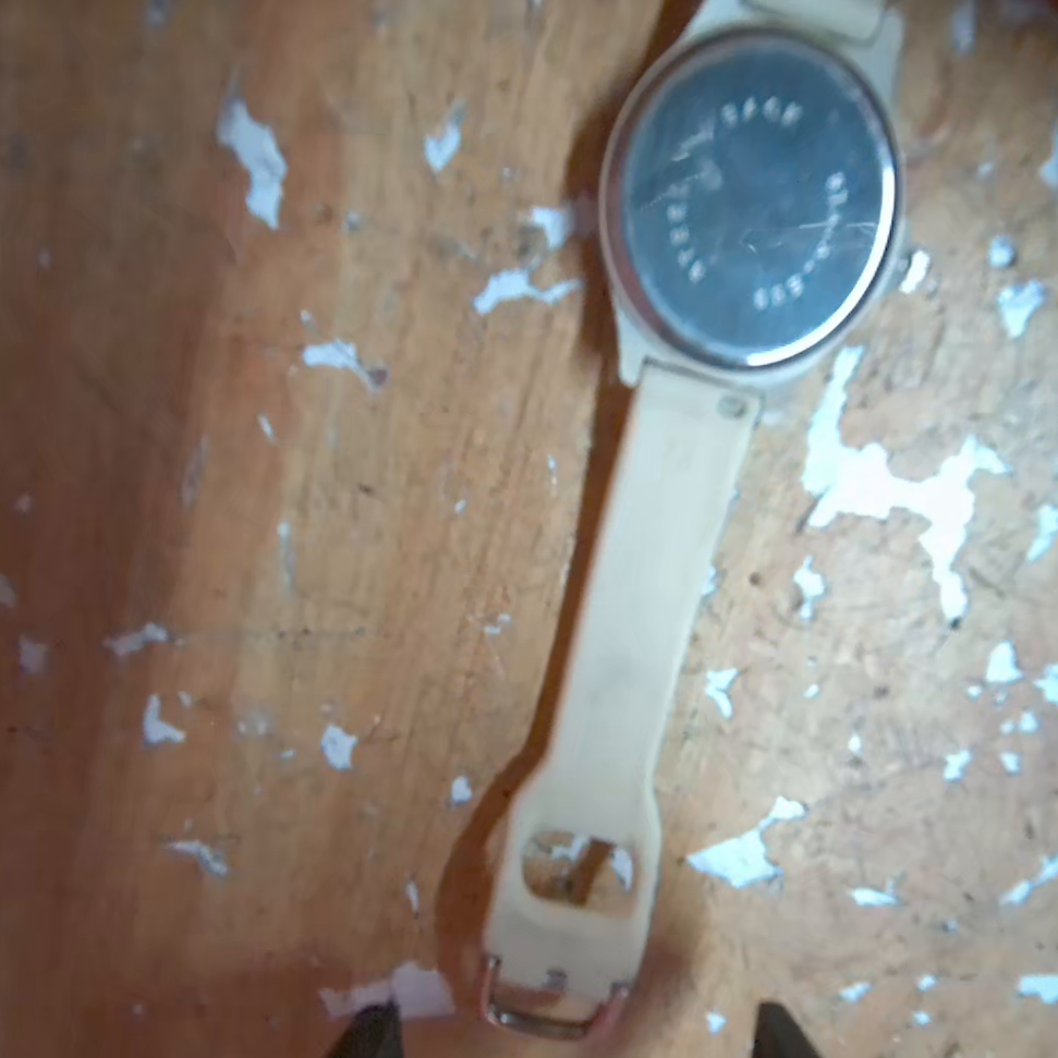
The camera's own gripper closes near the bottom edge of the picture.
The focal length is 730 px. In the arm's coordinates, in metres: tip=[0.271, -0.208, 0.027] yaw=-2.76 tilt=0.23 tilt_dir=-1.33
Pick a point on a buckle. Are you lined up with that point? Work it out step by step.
Buckle: at (550, 1024)
Going straight down, the gripper lands at: (569, 979)
Error right in the picture ≈ -0.003 m
Error up in the picture ≈ -0.006 m
Picture right, in the arm's axes = (cos(yaw), sin(yaw)) = (cos(-2.76), sin(-2.76)) = (-0.928, -0.372)
Picture up, in the arm's axes = (-sin(yaw), cos(yaw)) = (0.372, -0.928)
Move = error right * picture right + error up * picture up = -0.003 * (-0.928, -0.372) + (-0.006) * (0.372, -0.928) = (0.001, 0.007) m
Target = tip + move = (0.271, -0.208) + (0.001, 0.007) = (0.272, -0.201) m
Distance to move = sqrt(0.001^2 + 0.007^2) = 0.007 m
Lined up (within 0.02 m)? 0.007 < 0.02, so yes
